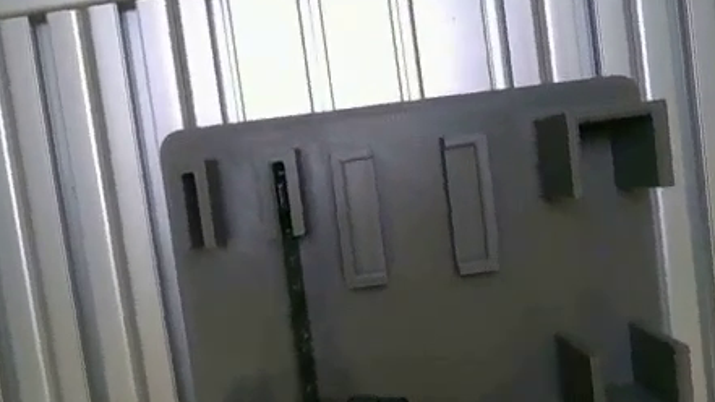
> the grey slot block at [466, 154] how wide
around 19 mm
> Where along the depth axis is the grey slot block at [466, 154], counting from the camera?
around 265 mm
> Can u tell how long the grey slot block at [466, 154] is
around 57 mm
